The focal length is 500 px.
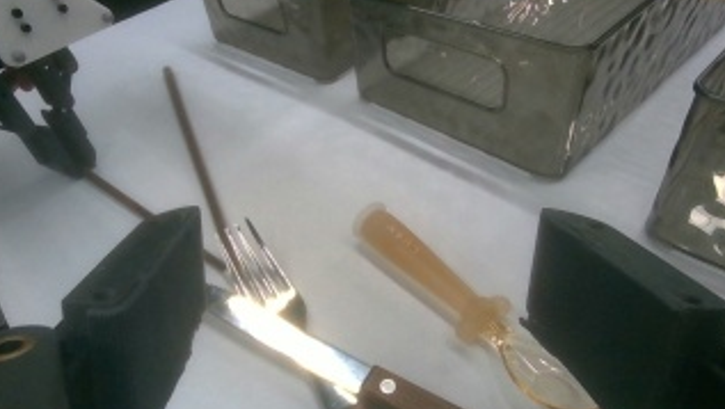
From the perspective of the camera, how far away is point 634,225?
0.246 metres

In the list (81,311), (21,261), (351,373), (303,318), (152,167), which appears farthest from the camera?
(152,167)

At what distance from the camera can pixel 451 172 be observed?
285mm

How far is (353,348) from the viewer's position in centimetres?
21.1

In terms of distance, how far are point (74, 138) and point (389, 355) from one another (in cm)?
24.4

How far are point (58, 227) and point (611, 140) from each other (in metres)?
0.326

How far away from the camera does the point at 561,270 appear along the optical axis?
0.306 ft

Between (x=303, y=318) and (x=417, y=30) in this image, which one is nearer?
(x=303, y=318)

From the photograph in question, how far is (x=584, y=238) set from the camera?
0.290 feet

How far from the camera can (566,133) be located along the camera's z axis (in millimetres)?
249

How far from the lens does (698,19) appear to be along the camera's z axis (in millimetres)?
313

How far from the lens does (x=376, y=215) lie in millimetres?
250

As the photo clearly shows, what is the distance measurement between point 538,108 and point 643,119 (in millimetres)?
96

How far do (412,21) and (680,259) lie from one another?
172mm

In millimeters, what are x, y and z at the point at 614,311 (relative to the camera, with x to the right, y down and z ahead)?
(39, 17, 81)

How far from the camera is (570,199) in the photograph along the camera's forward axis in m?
0.261

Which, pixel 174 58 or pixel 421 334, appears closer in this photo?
pixel 421 334

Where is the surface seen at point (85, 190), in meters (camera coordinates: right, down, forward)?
(-0.179, -0.009, 0.307)

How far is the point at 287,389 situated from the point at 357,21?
0.216 m

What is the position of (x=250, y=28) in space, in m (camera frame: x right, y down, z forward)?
(-0.090, -0.141, 0.392)

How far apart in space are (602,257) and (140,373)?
0.073m

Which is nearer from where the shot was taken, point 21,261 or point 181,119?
point 21,261

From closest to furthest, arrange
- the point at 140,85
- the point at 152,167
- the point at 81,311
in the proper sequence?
the point at 81,311, the point at 152,167, the point at 140,85
